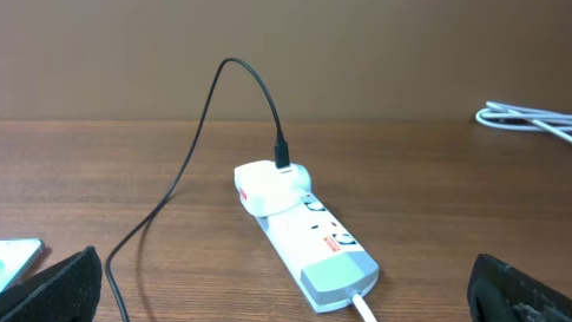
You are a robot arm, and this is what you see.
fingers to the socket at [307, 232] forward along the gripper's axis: 21.0 cm
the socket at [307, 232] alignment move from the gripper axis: 1.9 cm to the right, 16.1 cm down
